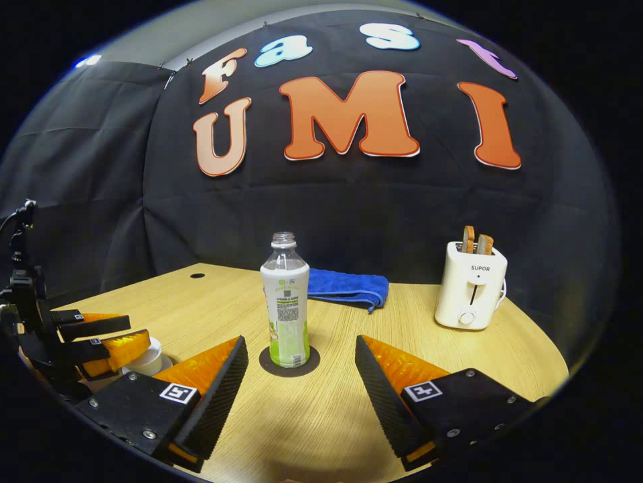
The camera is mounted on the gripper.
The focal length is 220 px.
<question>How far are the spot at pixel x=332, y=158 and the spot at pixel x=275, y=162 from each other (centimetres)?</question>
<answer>17</answer>
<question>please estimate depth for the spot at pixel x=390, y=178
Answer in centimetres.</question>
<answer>48</answer>
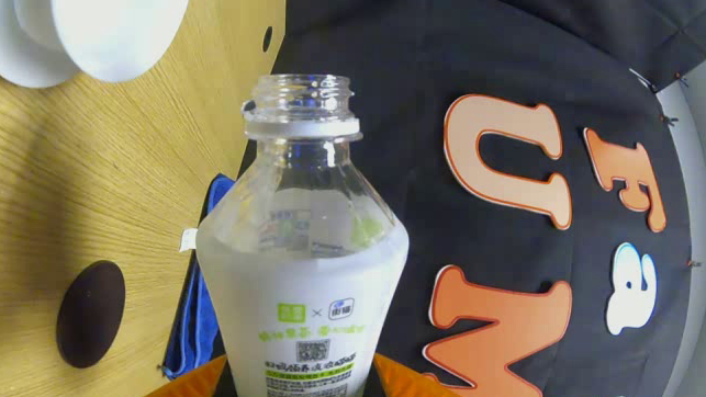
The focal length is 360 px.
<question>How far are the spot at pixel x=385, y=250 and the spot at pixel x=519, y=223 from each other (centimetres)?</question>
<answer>63</answer>
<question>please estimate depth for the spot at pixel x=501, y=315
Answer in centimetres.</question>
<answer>56</answer>
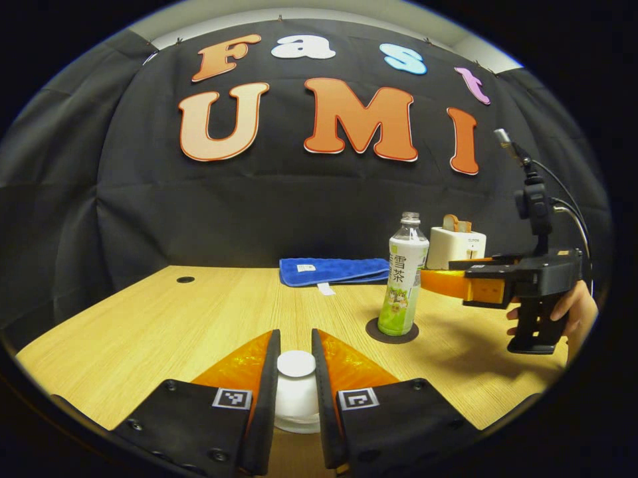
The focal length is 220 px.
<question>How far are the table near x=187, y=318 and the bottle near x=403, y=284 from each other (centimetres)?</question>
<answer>40</answer>
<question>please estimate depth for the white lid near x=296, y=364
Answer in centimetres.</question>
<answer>10</answer>
